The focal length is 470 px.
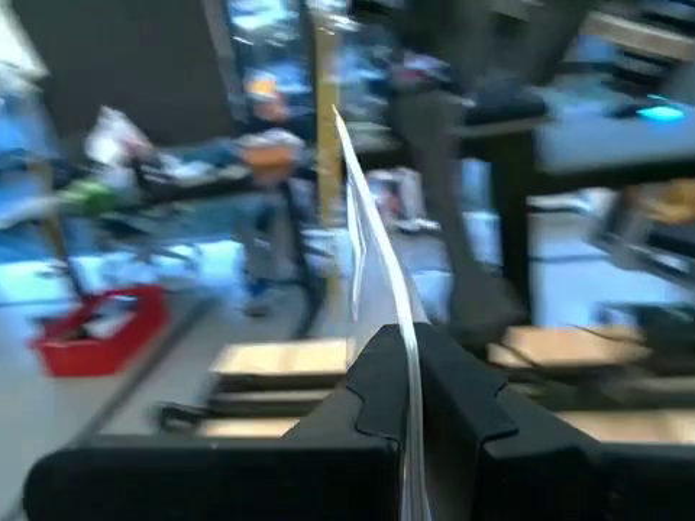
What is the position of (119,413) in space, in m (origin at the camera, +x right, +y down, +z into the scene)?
(-0.914, 0.612, 1.865)

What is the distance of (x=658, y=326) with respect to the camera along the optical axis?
0.611 m

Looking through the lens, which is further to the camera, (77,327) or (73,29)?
(73,29)

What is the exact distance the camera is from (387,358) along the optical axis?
0.274ft

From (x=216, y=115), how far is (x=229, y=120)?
0.087 metres

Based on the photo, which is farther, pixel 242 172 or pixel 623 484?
pixel 242 172

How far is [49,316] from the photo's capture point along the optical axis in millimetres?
2739

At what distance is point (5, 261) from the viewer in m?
3.616

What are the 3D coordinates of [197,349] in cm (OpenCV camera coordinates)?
(-70.6, 42.0, 220.3)

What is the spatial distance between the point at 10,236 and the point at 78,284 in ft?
5.160

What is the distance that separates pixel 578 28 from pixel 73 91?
344.4 cm

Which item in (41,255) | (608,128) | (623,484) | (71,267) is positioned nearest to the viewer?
(623,484)

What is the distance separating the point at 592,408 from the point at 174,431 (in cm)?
52.2

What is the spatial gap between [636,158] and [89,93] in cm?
316.5

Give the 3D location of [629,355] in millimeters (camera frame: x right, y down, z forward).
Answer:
(353, 119, 580)

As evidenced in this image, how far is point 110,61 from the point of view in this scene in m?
2.869

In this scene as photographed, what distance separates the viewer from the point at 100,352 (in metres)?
2.084

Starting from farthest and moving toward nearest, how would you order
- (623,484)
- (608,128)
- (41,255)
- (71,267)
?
(41,255) → (71,267) → (608,128) → (623,484)

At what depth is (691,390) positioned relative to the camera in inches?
20.50

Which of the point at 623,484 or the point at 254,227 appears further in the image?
the point at 254,227

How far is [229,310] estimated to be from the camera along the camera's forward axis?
2.527 m

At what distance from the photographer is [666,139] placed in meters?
0.797

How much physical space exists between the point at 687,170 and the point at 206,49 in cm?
268.7
